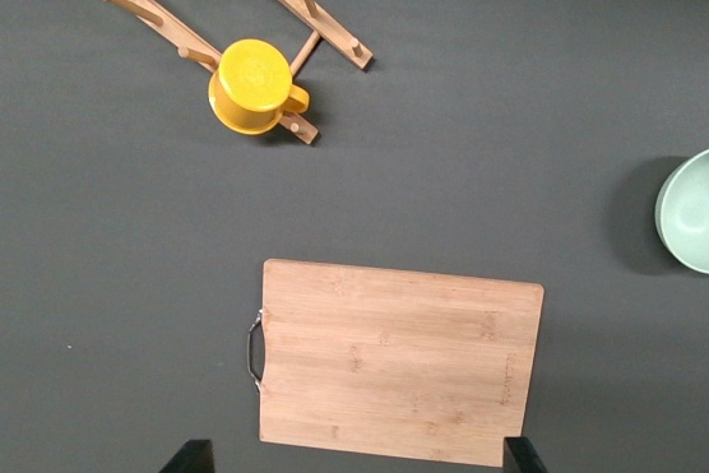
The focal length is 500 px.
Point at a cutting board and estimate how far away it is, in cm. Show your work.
Pixel: (392, 361)
Edges: (266, 350), (530, 376)
Size in pixels = √((530 - 266)² + (376 - 350)²) = 265 px
True size ≈ 32.3 cm
Depth = focal length · true size / size in pixels = 500 · 32.3 / 265 = 60.9 cm
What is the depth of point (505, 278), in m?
0.586
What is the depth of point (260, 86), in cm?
45.7
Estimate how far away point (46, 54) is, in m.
0.558
